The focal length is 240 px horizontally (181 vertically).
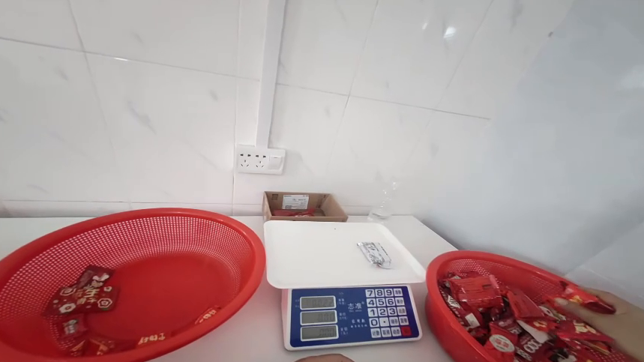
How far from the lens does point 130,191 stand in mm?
550

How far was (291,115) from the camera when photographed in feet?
1.899

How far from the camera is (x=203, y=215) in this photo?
0.448 m

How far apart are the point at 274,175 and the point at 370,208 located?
0.342 meters

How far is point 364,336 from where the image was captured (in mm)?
344

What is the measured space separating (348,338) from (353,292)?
0.291ft

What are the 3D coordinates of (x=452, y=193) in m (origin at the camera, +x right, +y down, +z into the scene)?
(0.409, 0.055, 0.777)

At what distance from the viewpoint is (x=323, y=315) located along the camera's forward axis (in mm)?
348

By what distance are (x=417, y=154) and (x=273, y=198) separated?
464 mm

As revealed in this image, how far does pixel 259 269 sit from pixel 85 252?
0.342 metres

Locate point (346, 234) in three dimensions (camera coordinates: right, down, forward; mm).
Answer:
(54, 158, 515)

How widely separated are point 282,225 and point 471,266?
1.435 ft

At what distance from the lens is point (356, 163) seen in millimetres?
705

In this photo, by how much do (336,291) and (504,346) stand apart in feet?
0.932

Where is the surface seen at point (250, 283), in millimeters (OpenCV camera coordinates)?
(-103, 194, 310)

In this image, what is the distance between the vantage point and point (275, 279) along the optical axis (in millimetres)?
350

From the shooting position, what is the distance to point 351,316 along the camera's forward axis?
0.356 metres

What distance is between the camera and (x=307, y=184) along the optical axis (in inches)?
27.06
